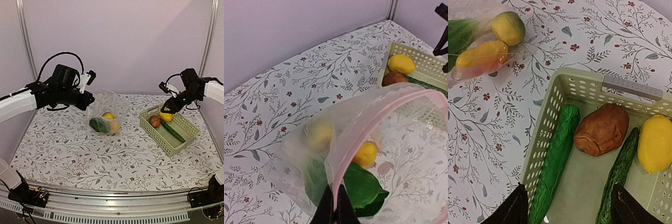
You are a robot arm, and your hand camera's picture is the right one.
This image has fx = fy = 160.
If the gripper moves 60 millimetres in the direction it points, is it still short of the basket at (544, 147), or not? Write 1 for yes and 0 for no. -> 1
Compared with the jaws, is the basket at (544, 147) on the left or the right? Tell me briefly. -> The basket at (544, 147) lies to the gripper's left.
